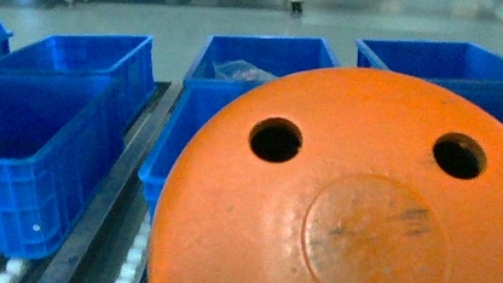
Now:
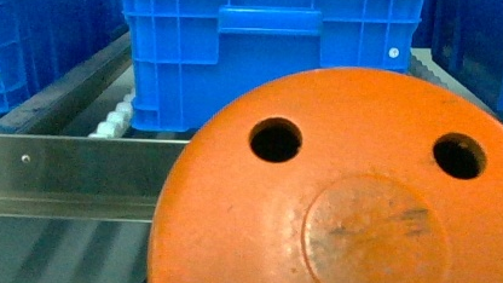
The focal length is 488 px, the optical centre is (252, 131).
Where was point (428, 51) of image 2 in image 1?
hidden
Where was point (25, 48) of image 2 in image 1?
[60, 198]
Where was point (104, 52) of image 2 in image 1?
[121, 168]
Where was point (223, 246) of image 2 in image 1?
moved
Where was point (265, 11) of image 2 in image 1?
hidden
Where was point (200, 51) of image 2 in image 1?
hidden
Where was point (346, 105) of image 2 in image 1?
moved
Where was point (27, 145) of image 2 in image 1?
out of view
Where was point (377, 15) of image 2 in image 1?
hidden
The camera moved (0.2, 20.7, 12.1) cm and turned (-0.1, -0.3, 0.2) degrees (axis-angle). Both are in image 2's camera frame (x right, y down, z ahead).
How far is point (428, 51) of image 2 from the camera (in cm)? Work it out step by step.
In image 1: hidden, so can't triangulate
Estimated depth ≈ 89.5 cm
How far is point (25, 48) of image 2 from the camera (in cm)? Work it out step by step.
In image 1: (60, 198)
Lens distortion: small
Corrected for the turn = (60, 198) rotated by (0.1, 0.3, -0.2) degrees = (63, 198)
Disparity in y = 198 - 48 = 150 px
Pixels from centre = 198 - 131 = 67 px
Depth = (focal length · move down - pixels from centre · move ahead) / disparity = (488 · 20.7 - 67 · 12.1) / 150 = (10101.6 - 810.7) / 150 = 9290.9 / 150 = 61.9 cm
